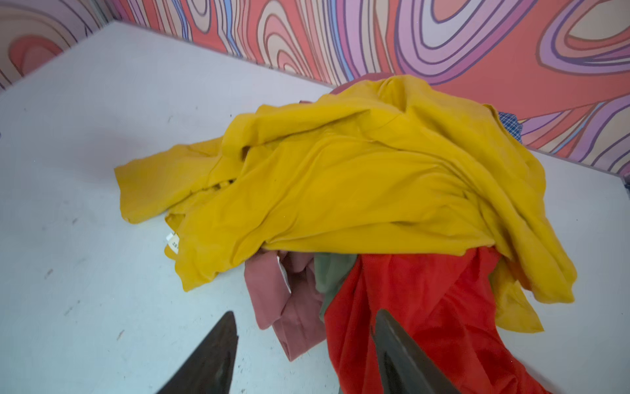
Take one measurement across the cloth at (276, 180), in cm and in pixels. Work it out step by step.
Real span ≈ 51.1 cm
Opposite edges: (130, 162), (544, 213)
Span in pixels = √((544 − 130)² + (213 − 162)²) = 417 px
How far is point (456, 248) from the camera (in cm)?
17.7
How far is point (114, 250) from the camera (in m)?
0.286
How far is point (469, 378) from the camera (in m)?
0.167
